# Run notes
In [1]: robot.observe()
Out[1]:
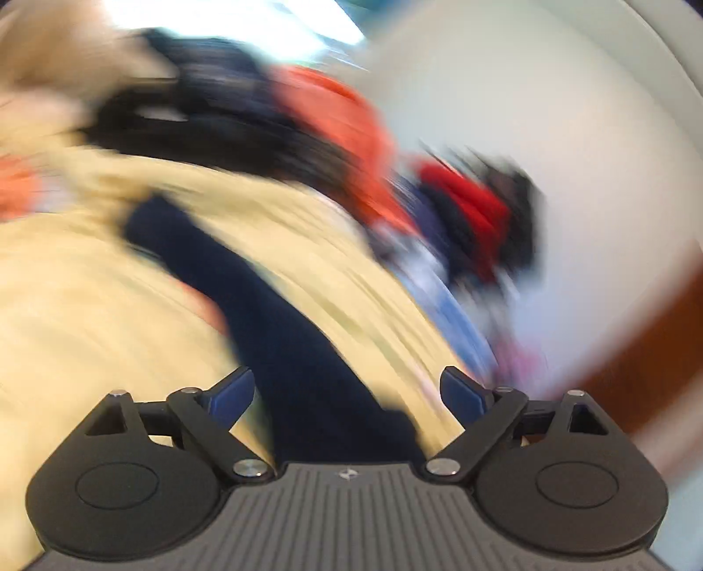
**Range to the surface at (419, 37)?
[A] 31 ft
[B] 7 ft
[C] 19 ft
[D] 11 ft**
[B] 7 ft

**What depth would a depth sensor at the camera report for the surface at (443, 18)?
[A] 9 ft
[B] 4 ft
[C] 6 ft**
[C] 6 ft

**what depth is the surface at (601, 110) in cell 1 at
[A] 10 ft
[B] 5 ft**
[B] 5 ft

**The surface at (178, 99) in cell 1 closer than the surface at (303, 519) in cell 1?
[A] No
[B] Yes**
[A] No

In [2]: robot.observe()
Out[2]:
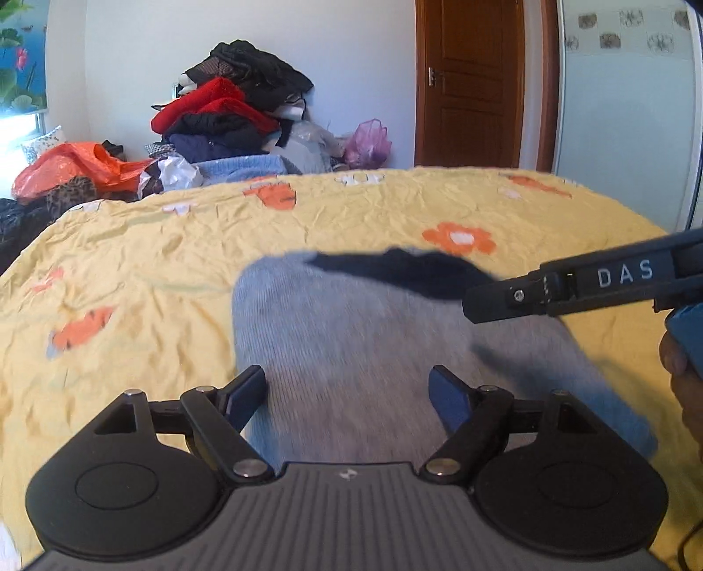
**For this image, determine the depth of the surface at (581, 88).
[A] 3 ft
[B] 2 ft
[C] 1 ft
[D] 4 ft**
[A] 3 ft

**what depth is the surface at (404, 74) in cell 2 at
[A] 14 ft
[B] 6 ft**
[B] 6 ft

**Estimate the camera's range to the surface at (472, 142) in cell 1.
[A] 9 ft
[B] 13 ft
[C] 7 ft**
[C] 7 ft

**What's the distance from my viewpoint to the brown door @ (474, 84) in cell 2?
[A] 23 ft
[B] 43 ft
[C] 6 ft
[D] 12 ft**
[C] 6 ft

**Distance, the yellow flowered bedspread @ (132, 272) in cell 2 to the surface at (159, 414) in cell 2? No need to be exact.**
1 ft

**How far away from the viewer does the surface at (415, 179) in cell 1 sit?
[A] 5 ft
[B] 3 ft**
[A] 5 ft

